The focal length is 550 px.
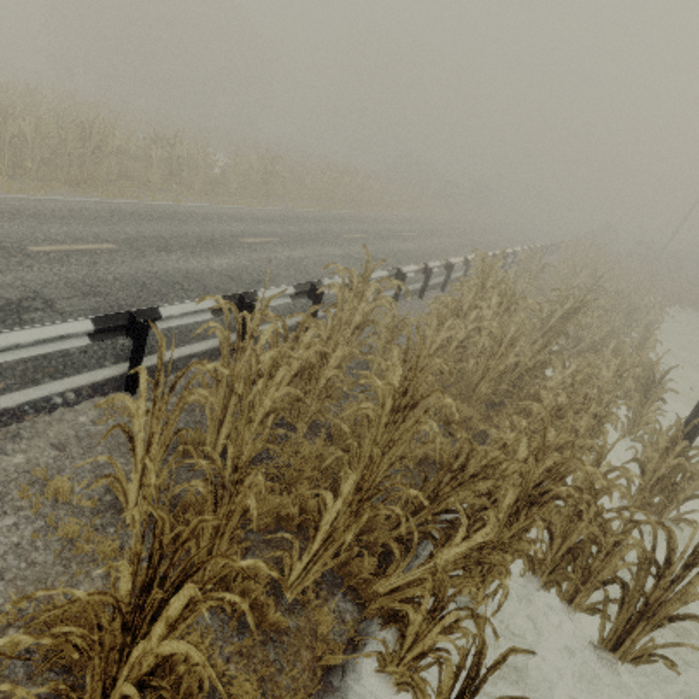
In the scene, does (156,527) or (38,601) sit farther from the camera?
(38,601)

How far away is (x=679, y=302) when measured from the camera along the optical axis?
33.2 metres

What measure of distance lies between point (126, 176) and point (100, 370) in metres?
14.0

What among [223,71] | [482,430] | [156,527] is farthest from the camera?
[223,71]

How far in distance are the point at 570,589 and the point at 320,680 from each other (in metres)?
2.98

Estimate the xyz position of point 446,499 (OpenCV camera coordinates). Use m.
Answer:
(0.83, 1.33, 5.08)

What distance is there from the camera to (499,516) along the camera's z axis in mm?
4993

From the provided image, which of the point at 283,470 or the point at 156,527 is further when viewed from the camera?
the point at 283,470

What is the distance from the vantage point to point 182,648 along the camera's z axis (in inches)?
84.7

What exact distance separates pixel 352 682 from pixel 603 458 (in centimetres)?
394

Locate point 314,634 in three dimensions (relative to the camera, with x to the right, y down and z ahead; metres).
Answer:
(-0.28, 2.15, 4.19)

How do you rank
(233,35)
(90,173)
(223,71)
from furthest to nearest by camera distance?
(223,71), (233,35), (90,173)

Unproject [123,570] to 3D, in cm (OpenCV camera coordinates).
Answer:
(-94, 91, 218)

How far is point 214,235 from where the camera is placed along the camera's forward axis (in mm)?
13281

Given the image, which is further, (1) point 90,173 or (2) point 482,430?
(1) point 90,173

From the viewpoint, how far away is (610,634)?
537 centimetres

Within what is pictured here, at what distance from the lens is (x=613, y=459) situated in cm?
1075

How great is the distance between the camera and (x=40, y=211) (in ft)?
35.3

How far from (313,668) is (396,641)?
2.37 ft
